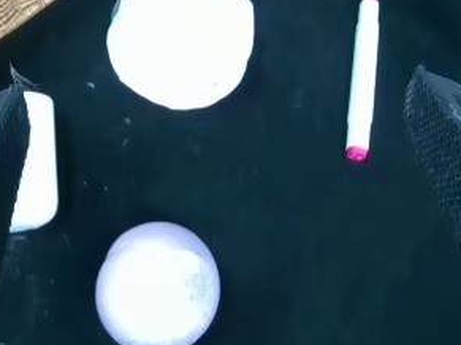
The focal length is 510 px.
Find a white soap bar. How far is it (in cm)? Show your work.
Pixel: (182, 16)
Opposite edges: (114, 8), (246, 66)
Span in pixels = sqrt((246 - 114)**2 + (66 - 8)**2) = 144 px
Physical span ~ 10.0 cm
Depth = focal length * physical span / span in pixels = 510 * 10.0 / 144 = 35.4 cm
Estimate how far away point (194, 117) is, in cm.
35.9
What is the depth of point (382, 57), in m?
0.415
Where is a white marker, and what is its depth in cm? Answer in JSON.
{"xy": [366, 34], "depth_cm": 41.1}
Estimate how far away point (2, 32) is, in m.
0.356
